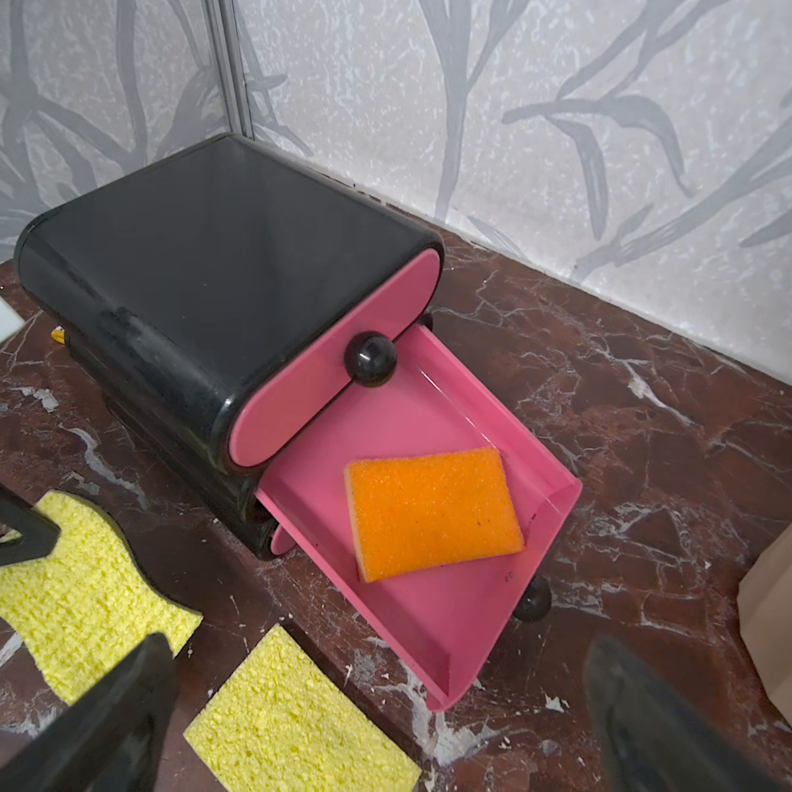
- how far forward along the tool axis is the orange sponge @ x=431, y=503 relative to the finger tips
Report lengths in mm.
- About 178 millimetres.
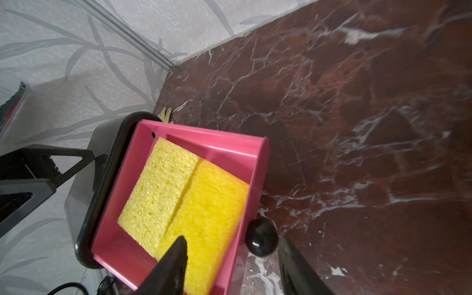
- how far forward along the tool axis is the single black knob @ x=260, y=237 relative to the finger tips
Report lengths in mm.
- About 32 millimetres.
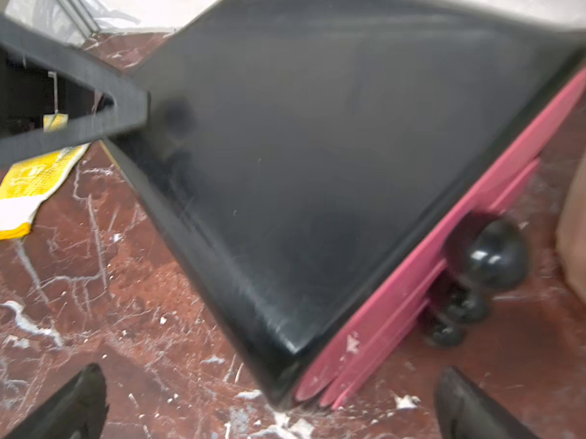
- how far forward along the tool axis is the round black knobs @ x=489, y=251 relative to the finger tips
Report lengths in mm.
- About 37 millimetres.
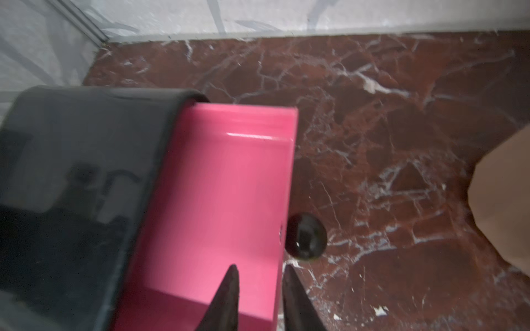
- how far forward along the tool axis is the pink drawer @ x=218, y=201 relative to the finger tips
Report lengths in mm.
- About 71 millimetres.
